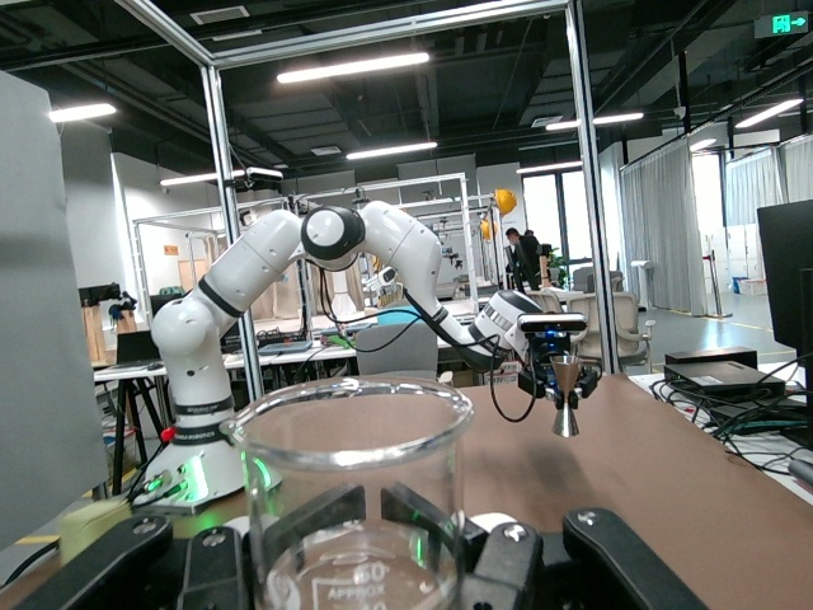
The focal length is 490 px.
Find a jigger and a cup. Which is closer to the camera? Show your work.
Jigger: at (565, 365), depth ≈ 82.3 cm
Cup: at (351, 460), depth ≈ 9.9 cm
Compare the depths: 9.9 < 82.3
Answer: cup
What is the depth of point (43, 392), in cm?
153.1
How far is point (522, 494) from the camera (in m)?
0.838
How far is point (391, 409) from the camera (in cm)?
13.4
